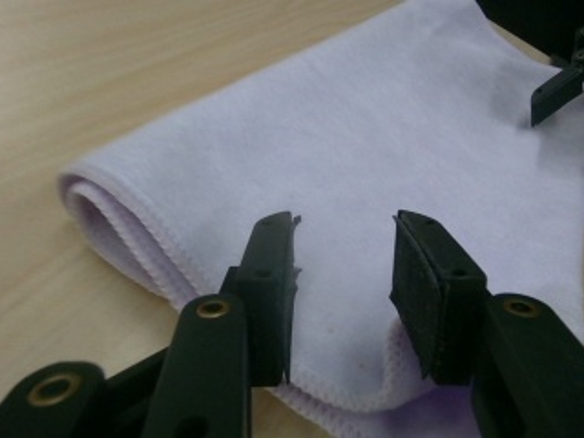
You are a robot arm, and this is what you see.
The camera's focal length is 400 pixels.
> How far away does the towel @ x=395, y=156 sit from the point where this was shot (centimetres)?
21.0
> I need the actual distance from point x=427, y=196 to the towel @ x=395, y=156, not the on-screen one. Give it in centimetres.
2.8
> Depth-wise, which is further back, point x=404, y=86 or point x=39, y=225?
point x=404, y=86
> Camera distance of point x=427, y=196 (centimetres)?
19.9
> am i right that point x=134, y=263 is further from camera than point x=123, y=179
Yes
